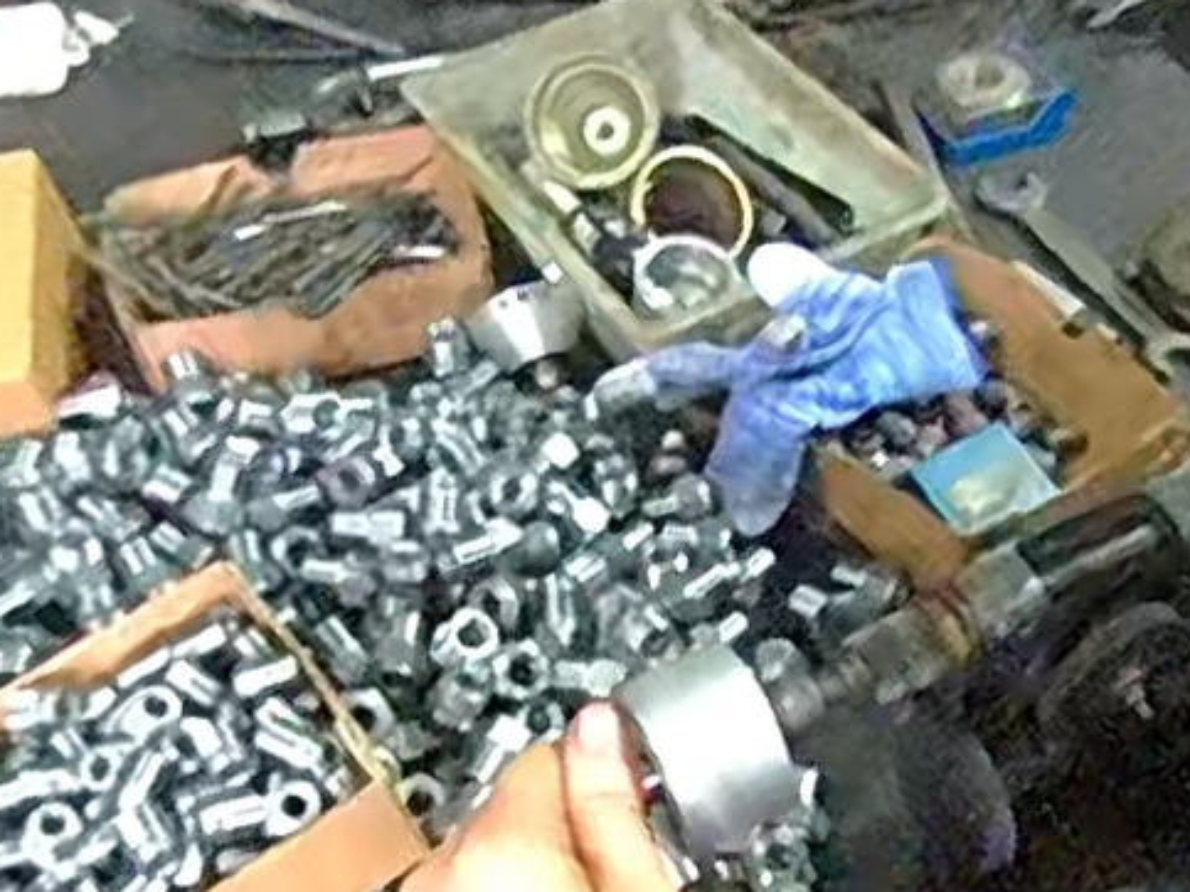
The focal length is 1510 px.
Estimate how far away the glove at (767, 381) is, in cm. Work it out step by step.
Edge pixels: (593, 396), (987, 368)
True size ~ 16.6 cm
Apparent size = sqrt((987 - 593)**2 + (396 - 368)**2) = 395 px
Distance from the camera = focal length * true size / apparent size = 1510 * 16.6 / 395 = 63.5 cm
